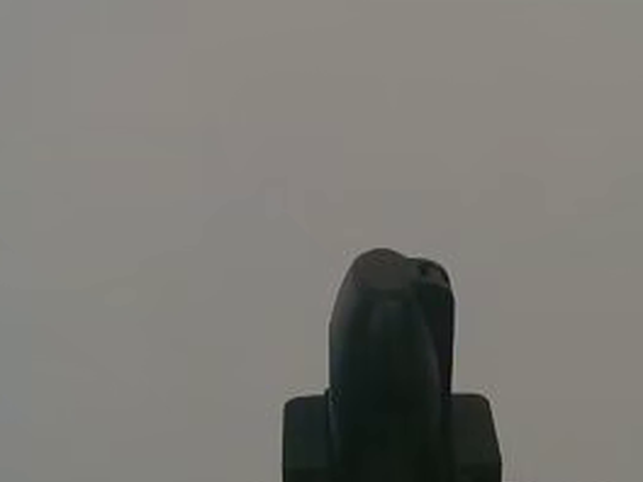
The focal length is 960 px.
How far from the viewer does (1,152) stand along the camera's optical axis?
1.550 ft

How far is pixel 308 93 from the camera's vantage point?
1.364ft

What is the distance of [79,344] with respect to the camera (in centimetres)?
48.5

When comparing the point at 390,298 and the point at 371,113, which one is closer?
the point at 390,298

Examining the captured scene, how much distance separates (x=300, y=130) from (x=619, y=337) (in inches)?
6.38

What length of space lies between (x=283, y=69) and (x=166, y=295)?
125 millimetres

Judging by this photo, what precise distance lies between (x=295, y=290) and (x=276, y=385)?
49 millimetres

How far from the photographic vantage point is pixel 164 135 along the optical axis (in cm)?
44.2

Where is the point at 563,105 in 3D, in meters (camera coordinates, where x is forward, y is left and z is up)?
(0.384, -0.097, 0.054)

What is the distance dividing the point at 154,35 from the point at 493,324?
198mm

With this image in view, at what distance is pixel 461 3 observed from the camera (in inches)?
15.21

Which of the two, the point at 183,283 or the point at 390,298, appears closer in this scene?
the point at 390,298

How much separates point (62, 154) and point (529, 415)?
0.249m

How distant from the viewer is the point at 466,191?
0.405 m

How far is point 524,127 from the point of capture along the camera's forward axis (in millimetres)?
391

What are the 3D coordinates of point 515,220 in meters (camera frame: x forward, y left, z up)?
(0.402, -0.081, 0.009)

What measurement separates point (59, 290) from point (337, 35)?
0.632ft

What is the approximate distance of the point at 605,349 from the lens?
0.402 meters

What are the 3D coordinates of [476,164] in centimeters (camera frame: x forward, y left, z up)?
(40.1, -6.5, 3.2)

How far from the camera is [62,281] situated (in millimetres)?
480
